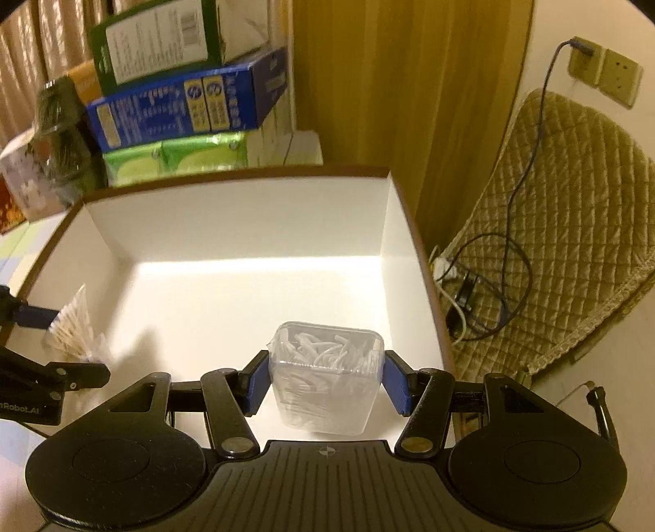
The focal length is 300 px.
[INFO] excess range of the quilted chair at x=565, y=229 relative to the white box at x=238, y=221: 0.104 m
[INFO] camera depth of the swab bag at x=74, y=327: 0.169 m
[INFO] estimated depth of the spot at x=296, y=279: 0.318 m
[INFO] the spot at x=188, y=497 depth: 0.040 m
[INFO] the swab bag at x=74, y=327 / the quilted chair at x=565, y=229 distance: 0.646 m
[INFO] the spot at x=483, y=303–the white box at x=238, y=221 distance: 0.586 m
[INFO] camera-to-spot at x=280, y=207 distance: 0.281 m
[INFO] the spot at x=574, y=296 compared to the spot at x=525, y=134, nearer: The spot at x=574, y=296
